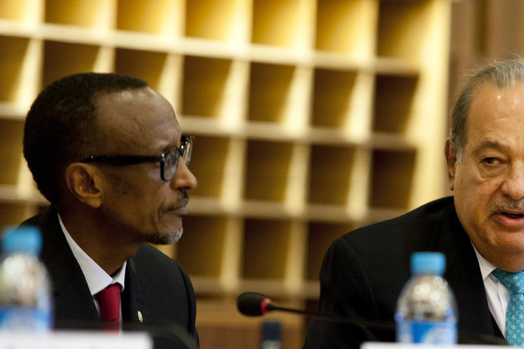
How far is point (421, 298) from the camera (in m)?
4.255
